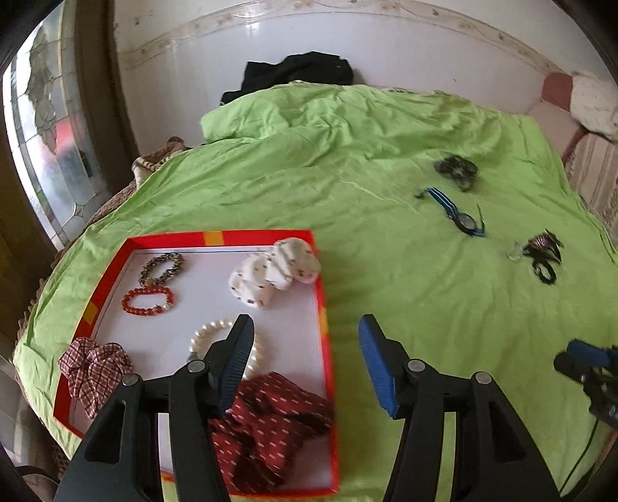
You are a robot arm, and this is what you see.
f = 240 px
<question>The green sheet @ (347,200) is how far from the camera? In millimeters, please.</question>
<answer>382 mm.</answer>
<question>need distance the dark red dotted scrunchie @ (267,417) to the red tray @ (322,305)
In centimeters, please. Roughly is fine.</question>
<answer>11 cm.</answer>
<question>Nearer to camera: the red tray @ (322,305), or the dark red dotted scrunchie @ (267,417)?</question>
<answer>The dark red dotted scrunchie.</answer>
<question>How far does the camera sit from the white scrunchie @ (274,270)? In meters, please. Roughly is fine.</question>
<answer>0.20 m.</answer>
